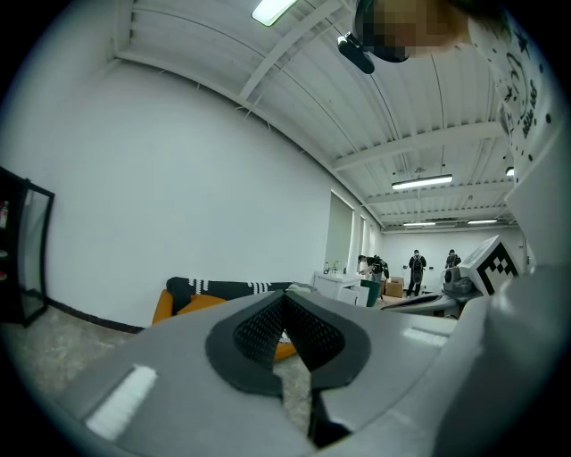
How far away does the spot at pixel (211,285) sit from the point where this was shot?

Approx. 1.082 m

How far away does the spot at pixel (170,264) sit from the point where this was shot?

Approx. 0.918 m

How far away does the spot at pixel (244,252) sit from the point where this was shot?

Approx. 1.383 m

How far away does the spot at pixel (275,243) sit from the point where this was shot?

Approx. 1.655 m

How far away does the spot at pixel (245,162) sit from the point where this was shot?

Approx. 1.454 m

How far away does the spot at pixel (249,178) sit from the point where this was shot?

Approx. 1.474 m

